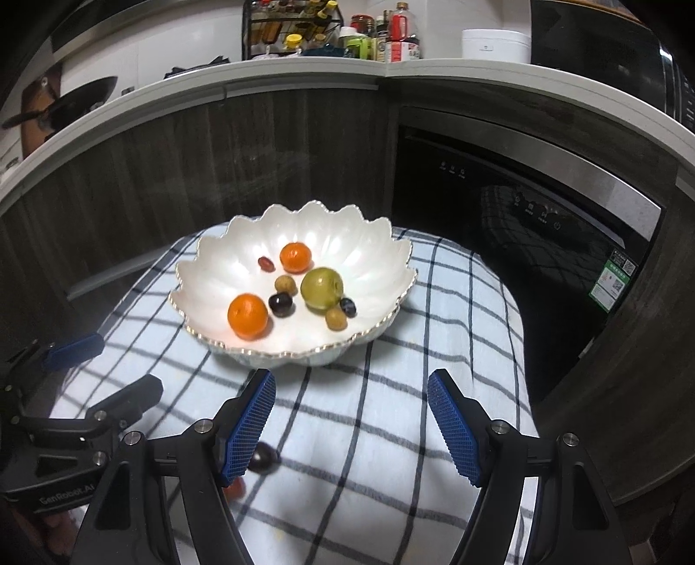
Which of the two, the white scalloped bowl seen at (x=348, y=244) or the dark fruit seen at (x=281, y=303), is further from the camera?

white scalloped bowl

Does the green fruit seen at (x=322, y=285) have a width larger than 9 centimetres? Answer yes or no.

No

